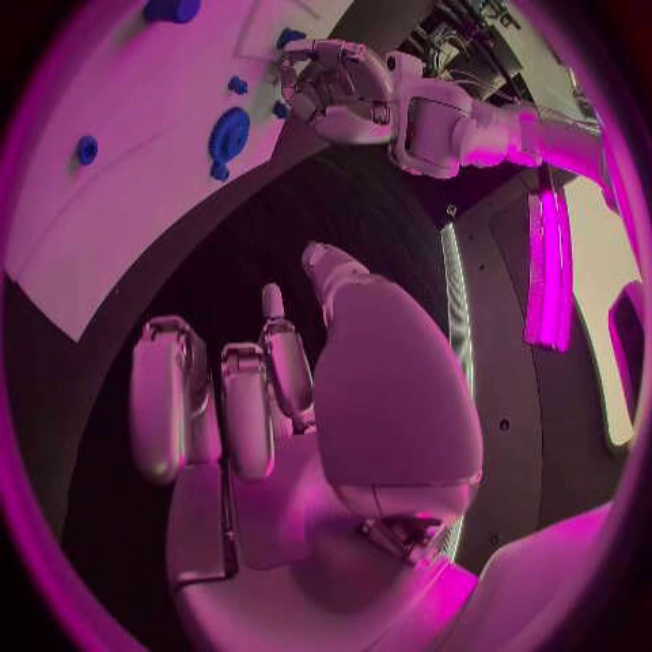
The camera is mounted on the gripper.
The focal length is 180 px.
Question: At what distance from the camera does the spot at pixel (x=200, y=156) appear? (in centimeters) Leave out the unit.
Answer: 14.8

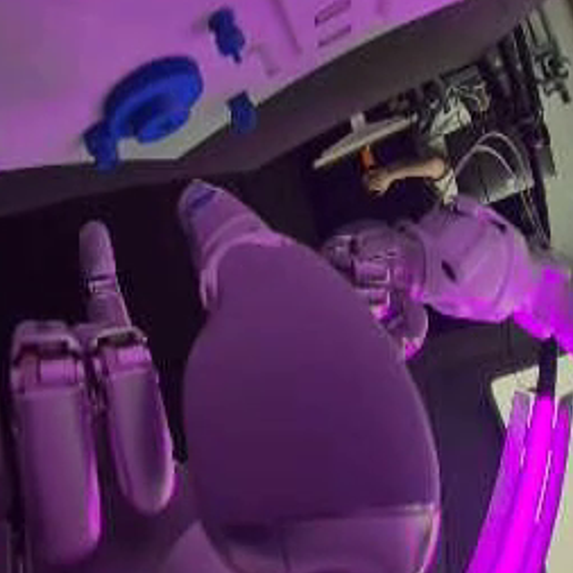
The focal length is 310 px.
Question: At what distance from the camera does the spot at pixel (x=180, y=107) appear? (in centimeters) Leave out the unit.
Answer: 15.5

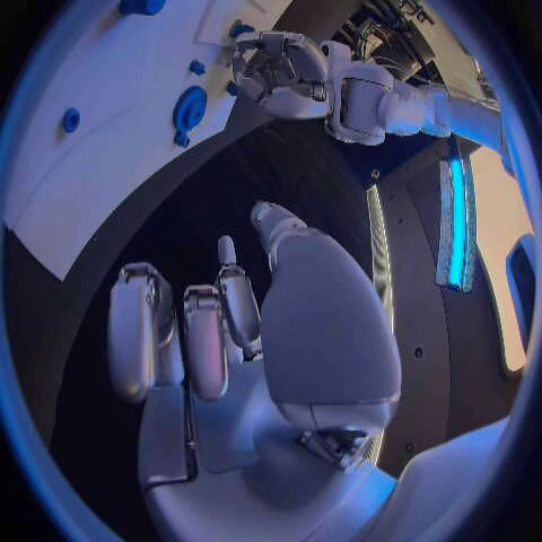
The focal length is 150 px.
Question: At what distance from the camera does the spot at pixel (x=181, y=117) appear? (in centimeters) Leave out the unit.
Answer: 15.0

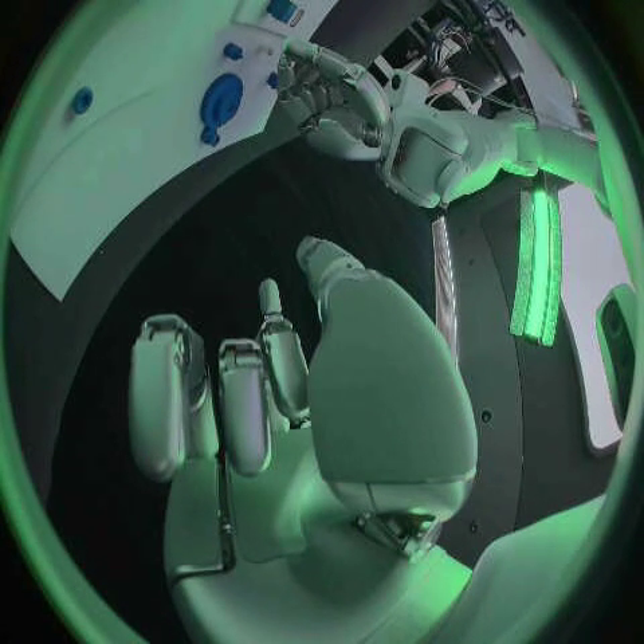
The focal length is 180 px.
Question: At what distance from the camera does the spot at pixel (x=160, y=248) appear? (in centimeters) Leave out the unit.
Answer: 23.6

